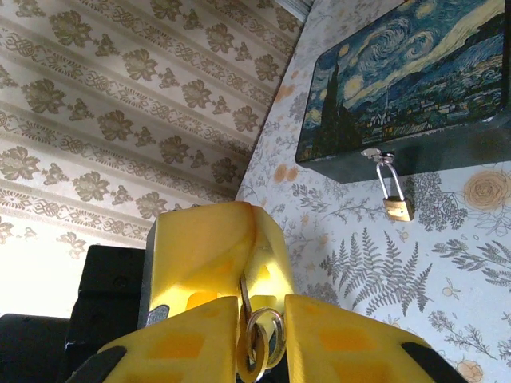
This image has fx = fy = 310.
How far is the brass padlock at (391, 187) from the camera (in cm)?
35.8
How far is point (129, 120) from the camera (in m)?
0.679
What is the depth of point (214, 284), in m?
0.092
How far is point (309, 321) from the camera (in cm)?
7.2
